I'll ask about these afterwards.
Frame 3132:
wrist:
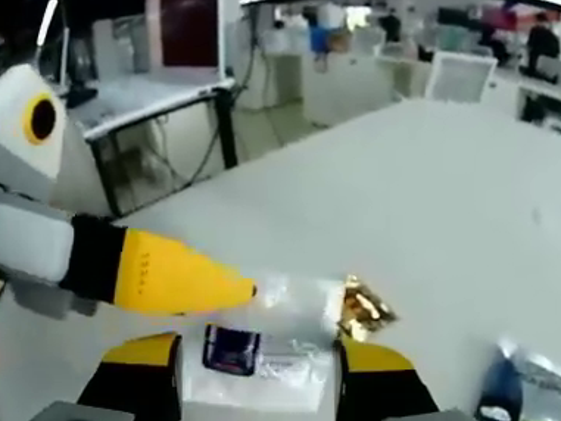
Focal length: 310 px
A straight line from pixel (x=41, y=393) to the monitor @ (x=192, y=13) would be 58.5 cm long.
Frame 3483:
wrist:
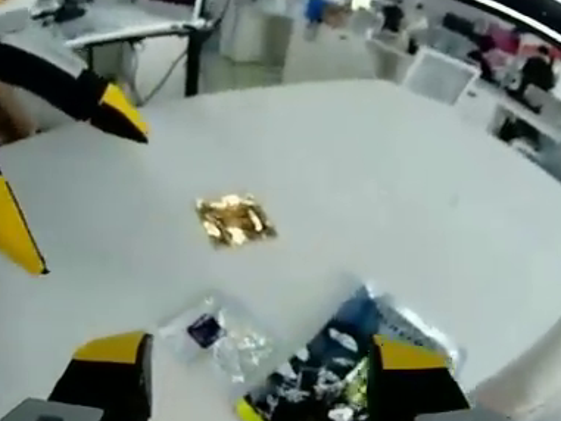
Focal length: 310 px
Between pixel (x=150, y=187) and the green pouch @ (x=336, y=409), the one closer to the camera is the green pouch @ (x=336, y=409).
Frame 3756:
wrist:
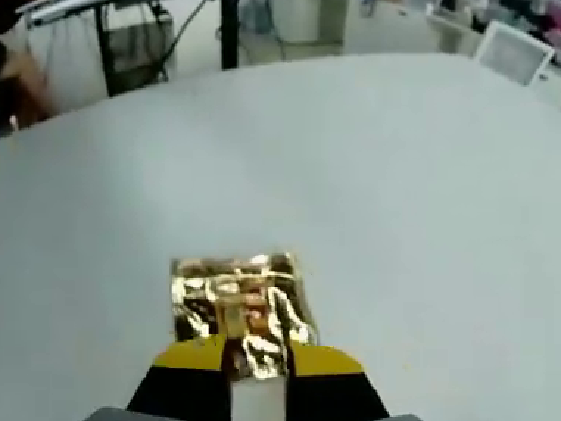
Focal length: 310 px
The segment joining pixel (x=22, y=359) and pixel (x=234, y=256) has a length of 12.6 cm.
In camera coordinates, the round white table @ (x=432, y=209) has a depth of 20.1 cm.
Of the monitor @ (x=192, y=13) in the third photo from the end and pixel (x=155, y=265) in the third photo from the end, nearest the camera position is pixel (x=155, y=265) in the third photo from the end.
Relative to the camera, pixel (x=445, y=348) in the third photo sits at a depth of 12.7 cm.
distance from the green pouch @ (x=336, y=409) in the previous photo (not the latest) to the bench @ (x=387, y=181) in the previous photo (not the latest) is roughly 31.6 cm
